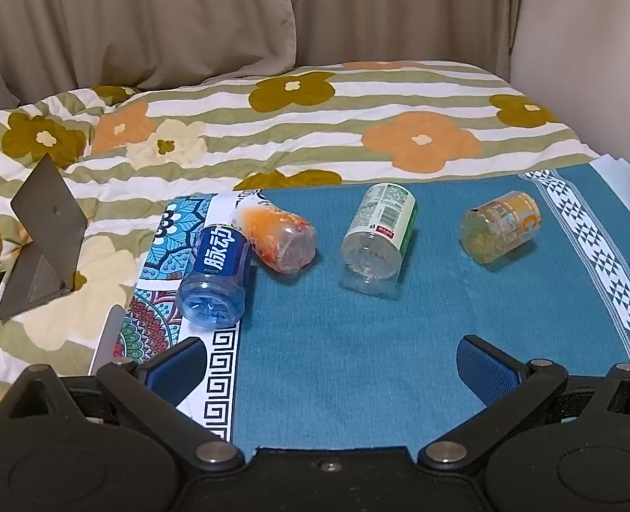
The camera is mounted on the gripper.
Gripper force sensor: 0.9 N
Input: Can you tell how far the flowered striped quilt near 340,124 is from the camera?
Output: 38.4 inches
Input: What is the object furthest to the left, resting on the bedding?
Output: It is a dark grey open laptop or a similar folding device.
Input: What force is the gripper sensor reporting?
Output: The gripper force sensor reads 0.9 N.
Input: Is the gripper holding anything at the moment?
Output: No, nothing
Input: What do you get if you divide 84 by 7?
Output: 12
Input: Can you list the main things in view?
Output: Four plastic bottles, a teal cloth, a flowered quilt, a grey folding device, curtains and a gripper
